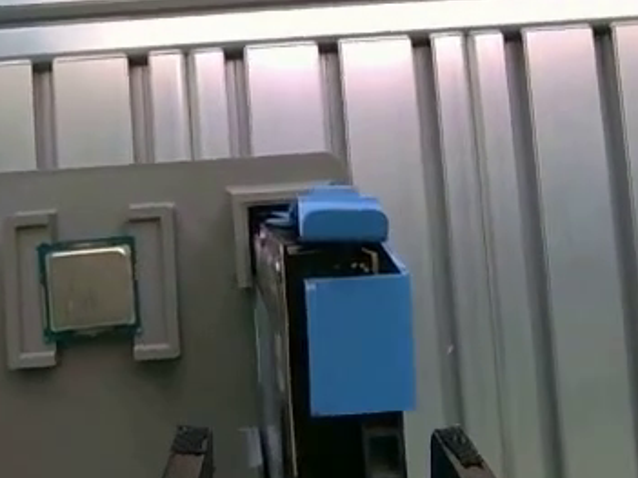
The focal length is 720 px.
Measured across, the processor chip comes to 3.4 cm.
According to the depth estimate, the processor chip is 26.8 cm from the camera.
